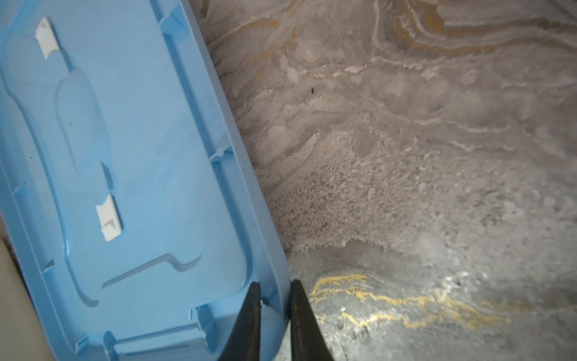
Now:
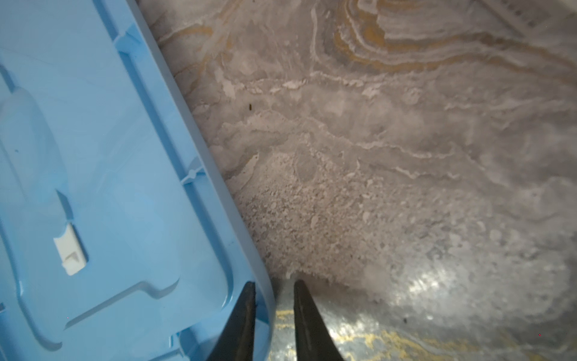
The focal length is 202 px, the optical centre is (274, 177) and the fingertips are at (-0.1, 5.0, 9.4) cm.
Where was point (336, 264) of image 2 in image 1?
[391, 232]
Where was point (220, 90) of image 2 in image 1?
[284, 75]
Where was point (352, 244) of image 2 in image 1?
[408, 213]
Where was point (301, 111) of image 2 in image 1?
[361, 93]
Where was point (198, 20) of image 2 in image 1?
[265, 15]
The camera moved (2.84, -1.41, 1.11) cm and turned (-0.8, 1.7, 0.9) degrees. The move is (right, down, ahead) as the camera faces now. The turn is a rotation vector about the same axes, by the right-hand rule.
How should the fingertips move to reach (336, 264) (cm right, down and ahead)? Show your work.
In image 1: (391, 232)
Lens distortion: small
With the camera's turn undone = (391, 232) rotated by (0.8, -1.7, -0.9) degrees = (384, 226)
Shift in x = 384 - 336 = 48 px
Pixels from centre = 384 - 274 = 110 px
Depth = (focal length * move right - pixels from centre * move ahead) / shift = (202 * 2.84 - 110 * 1.11) / 48 = (573.68 - 122.1) / 48 = 451.58 / 48 = 9.4 cm
Right of the camera: about 2.9 cm
Down from the camera: about 3.8 cm
Offset = (right, down, depth) - fingertips = (2.9, 3.8, 9.4) - (-0.1, 5.0, 9.4) = (3.0, -1.2, 0.0) cm
Between the fingers? maybe
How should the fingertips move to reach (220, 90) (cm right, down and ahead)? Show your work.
In image 1: (284, 75)
Lens distortion: small
With the camera's turn undone = (284, 75) rotated by (0.8, -1.7, -0.9) degrees = (276, 71)
Shift in x = 276 - 220 = 56 px
Pixels from centre = 276 - 274 = 2 px
Depth = (focal length * move right - pixels from centre * move ahead) / shift = (202 * 2.84 - 2 * 1.11) / 56 = (573.68 - 2.22) / 56 = 571.46 / 56 = 10.2 cm
Right of the camera: about -2.7 cm
Down from the camera: about -4.1 cm
Offset = (right, down, depth) - fingertips = (-2.7, -4.1, 10.2) - (-0.1, 5.0, 9.4) = (-2.6, -9.1, 0.8) cm
Between the fingers? no
